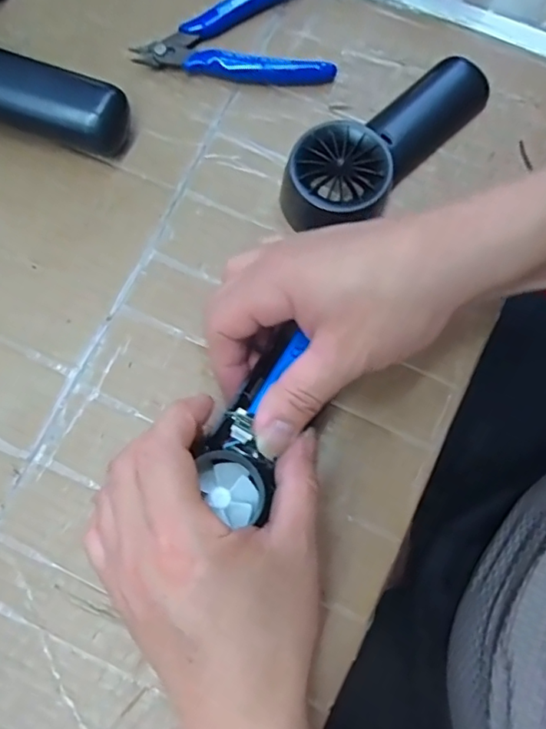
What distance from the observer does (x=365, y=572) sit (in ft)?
0.916

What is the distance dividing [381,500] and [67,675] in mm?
183

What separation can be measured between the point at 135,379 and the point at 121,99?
6.60 inches

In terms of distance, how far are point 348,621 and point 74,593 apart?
0.462 ft

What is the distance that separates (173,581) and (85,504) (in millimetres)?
100

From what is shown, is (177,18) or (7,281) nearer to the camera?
(7,281)

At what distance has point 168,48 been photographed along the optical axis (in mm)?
349

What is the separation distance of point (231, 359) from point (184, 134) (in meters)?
0.162

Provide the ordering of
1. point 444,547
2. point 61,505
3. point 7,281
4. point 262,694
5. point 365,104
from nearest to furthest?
point 262,694 → point 61,505 → point 7,281 → point 365,104 → point 444,547

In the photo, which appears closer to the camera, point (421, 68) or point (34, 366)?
point (34, 366)

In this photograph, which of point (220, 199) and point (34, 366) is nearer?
point (34, 366)

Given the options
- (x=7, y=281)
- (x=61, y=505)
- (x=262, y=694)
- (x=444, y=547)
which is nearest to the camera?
(x=262, y=694)

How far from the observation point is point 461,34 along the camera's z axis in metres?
0.378

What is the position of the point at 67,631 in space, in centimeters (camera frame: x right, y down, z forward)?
(-10.4, 13.5, 25.6)

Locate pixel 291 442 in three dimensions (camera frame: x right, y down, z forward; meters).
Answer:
(0.008, 0.037, 0.250)

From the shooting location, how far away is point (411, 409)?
306mm

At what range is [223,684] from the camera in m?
0.194

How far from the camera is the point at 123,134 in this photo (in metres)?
0.329

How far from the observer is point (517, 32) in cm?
38.3

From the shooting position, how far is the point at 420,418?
0.305 metres

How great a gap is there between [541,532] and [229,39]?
14.30 inches

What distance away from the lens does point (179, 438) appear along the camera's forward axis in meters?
0.220

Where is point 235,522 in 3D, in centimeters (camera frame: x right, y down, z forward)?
(-1.8, 7.2, 24.1)
